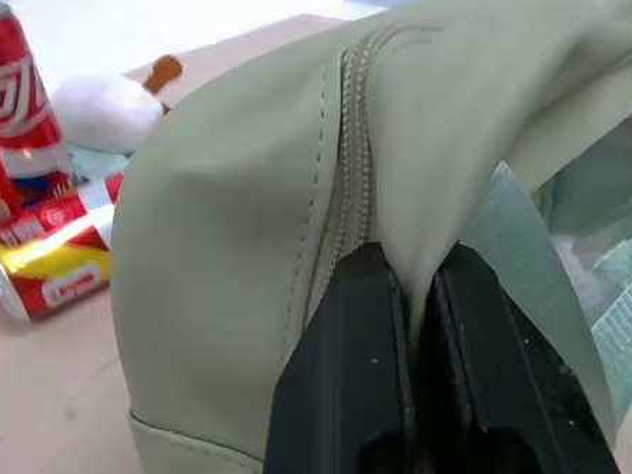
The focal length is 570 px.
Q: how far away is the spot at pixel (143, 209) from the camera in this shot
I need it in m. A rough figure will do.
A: Approximately 0.12 metres.
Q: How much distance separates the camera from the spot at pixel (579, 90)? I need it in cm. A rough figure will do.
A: The camera is 12 centimetres from the spot at pixel (579, 90).
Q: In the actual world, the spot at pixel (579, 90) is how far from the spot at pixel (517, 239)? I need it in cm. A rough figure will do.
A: It comes to 4 centimetres.
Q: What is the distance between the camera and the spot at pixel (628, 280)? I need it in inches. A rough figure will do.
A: The depth is 8 inches.
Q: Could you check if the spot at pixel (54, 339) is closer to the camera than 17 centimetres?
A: no
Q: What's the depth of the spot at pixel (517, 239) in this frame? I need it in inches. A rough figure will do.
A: It's roughly 4 inches from the lens.
